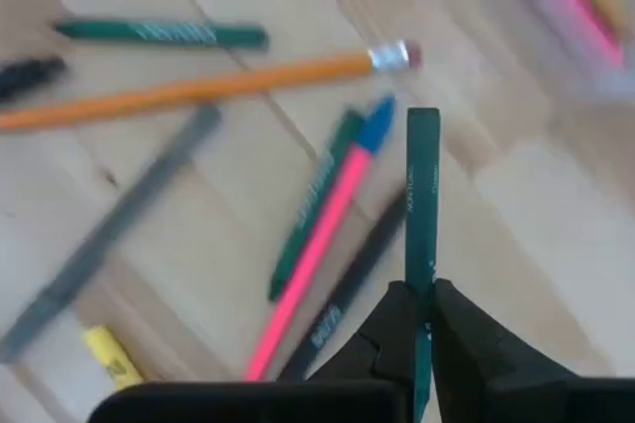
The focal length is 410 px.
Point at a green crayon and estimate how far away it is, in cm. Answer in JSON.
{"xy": [155, 31], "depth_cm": 16.3}
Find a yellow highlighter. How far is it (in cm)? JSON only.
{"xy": [103, 343], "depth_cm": 17.7}
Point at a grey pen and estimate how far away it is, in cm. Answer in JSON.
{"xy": [58, 294], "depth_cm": 18.0}
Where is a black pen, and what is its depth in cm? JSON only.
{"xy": [380, 237], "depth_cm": 16.9}
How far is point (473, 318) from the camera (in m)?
0.08
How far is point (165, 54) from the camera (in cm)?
16.6
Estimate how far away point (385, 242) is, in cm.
17.0
